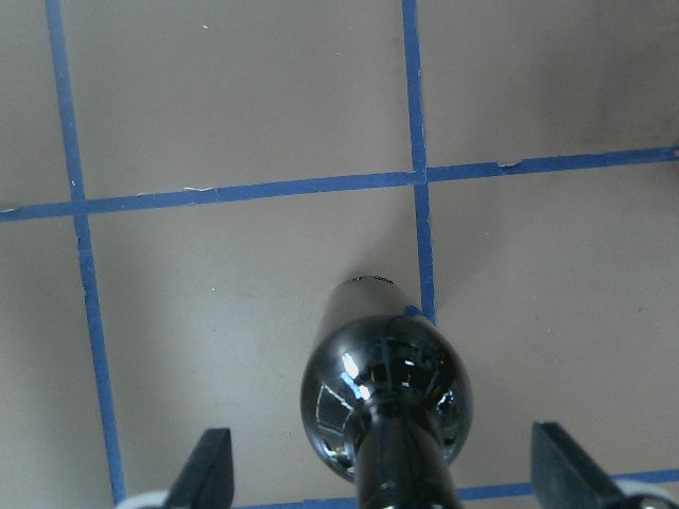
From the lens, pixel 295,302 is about 0.353 meters away.
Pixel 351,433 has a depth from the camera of 0.177 meters.
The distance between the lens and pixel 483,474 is 0.367 meters.
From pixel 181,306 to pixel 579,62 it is 0.327 meters.
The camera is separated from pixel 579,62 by 0.335 meters.
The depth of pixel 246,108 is 0.339 meters.
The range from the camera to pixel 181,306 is 0.354 meters.
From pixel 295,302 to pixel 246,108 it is 0.140 meters.
